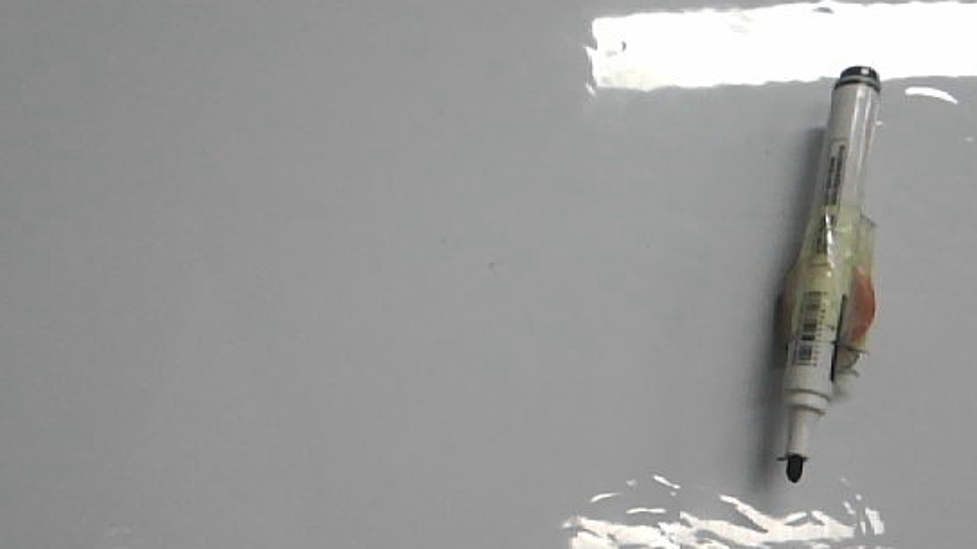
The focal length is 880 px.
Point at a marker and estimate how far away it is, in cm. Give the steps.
Pixel: (824, 272)
Edge pixels: (788, 273), (874, 275)
Apparent size = sqrt((874 - 788)^2 + (275 - 273)^2) = 86 px
Actual size: about 2.9 cm
Distance = focal length * actual size / apparent size = 880 * 2.9 / 86 = 29.7 cm
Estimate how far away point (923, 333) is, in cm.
29.8
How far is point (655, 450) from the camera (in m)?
0.283
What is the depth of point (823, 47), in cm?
31.9
